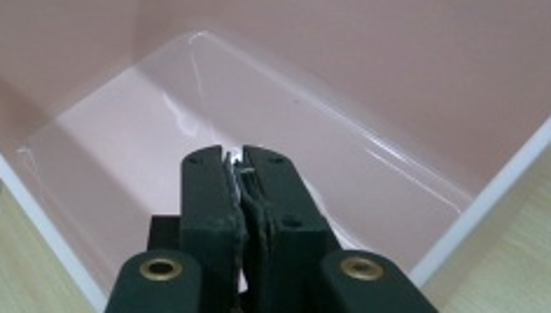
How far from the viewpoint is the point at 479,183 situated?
0.236 meters

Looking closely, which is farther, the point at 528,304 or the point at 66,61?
the point at 66,61

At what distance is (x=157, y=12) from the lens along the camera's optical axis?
287 millimetres

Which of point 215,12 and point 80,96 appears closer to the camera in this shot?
point 80,96

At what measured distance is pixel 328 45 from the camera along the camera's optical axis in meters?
0.250

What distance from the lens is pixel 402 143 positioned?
0.846ft

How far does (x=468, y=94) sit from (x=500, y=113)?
13mm

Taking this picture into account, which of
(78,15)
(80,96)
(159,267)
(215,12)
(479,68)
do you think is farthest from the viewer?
(215,12)

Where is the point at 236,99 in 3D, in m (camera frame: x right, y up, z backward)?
(-0.022, 0.031, -0.280)

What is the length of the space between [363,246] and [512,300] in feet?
0.190

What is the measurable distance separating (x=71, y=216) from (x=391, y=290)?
0.665 feet

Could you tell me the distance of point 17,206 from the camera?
243 millimetres

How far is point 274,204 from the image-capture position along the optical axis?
85 millimetres

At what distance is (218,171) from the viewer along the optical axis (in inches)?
3.84

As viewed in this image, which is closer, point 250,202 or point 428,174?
point 250,202

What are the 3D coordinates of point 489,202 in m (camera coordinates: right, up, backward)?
(0.029, -0.006, -0.076)

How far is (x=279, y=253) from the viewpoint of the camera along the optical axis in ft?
0.257

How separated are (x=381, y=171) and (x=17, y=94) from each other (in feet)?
0.608

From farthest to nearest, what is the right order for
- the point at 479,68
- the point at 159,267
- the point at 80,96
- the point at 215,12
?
the point at 215,12
the point at 80,96
the point at 479,68
the point at 159,267

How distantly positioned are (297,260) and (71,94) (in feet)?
0.757

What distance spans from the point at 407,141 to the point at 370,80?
1.38 inches

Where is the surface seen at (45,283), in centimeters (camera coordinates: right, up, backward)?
(-10.6, -5.9, -22.0)

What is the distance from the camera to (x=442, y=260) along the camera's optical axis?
0.076 meters
